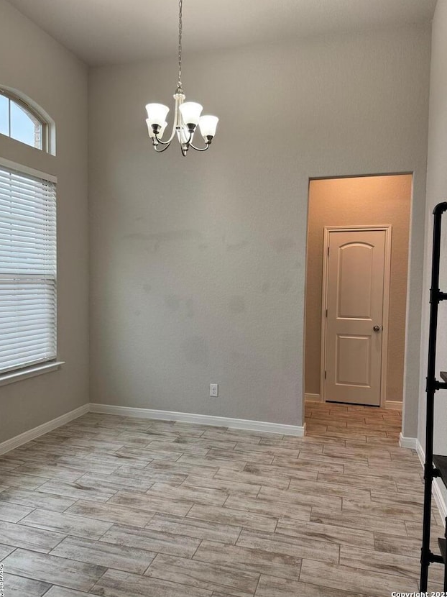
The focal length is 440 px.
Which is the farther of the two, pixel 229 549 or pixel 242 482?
pixel 242 482

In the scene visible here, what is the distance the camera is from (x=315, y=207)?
5.18 m

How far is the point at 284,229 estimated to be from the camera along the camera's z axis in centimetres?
404

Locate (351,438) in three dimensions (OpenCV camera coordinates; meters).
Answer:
(1.17, 1.28, 3.98)

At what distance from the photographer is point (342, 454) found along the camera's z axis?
3581 mm

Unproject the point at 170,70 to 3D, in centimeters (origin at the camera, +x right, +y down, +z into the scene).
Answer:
(-52, -225, 430)

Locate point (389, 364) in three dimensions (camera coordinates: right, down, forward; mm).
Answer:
(1913, 760, 5035)

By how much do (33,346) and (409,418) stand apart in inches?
132

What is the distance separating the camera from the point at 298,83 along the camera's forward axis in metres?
3.98

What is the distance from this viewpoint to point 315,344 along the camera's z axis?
5.25m

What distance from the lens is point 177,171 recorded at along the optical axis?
4304mm

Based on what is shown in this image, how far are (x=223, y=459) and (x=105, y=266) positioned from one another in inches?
92.2

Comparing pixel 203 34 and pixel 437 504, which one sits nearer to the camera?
pixel 437 504

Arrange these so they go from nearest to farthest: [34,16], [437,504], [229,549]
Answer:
[229,549] < [437,504] < [34,16]

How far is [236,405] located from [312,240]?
2211 mm

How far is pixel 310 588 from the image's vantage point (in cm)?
199

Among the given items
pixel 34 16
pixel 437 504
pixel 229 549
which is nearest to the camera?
pixel 229 549

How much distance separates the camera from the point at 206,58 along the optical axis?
4.19 m

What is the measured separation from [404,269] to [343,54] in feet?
7.69

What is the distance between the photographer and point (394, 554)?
2.26 meters

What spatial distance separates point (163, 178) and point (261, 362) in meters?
2.05

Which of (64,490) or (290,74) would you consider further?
(290,74)

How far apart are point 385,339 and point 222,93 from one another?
3.17 m
